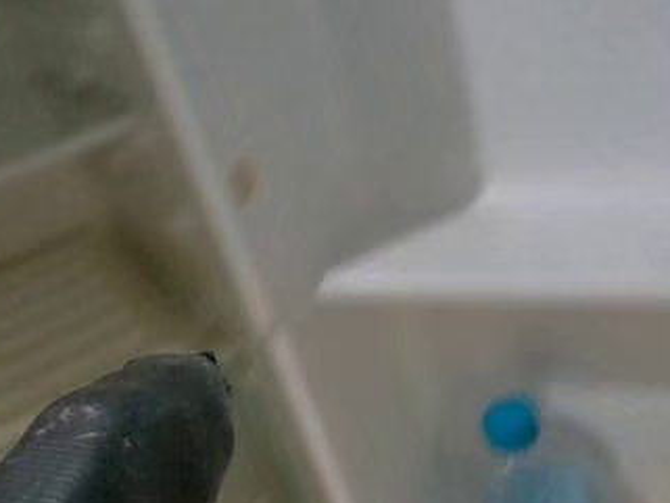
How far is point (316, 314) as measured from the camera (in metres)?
0.418

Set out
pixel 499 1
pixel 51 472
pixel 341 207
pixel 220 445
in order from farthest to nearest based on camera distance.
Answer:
pixel 341 207
pixel 499 1
pixel 220 445
pixel 51 472

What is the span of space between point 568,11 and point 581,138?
0.056 metres

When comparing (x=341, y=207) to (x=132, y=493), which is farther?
(x=341, y=207)

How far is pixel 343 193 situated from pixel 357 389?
0.105 m

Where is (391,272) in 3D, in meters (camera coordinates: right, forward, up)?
(0.027, 0.394, -0.010)

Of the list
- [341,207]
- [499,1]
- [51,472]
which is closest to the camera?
[51,472]

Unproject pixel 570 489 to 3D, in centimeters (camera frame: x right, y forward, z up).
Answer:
(14.2, 48.0, -14.3)

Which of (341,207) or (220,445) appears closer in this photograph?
(220,445)

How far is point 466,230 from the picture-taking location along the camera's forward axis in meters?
0.401

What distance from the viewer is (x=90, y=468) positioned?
71 mm

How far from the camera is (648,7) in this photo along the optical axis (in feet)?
1.063

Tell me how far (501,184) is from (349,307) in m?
0.100

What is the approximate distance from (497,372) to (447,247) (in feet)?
0.351

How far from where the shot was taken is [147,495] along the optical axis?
0.256 feet

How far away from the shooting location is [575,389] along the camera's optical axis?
0.447m

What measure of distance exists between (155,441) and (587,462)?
1.434 feet

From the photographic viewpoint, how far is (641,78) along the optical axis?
0.340m

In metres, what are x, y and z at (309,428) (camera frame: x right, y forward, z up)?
(-0.012, 0.432, -0.092)

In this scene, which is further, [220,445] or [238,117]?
[238,117]

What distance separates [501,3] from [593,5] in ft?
0.126

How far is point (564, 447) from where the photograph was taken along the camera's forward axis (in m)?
0.474

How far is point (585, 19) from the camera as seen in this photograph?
1.113 feet
